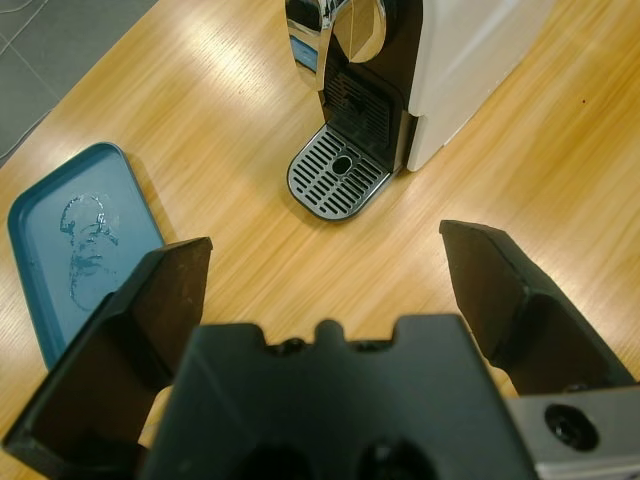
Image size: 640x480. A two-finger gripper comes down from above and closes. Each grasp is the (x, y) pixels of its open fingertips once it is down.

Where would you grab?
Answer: [[47, 170], [52, 199]]

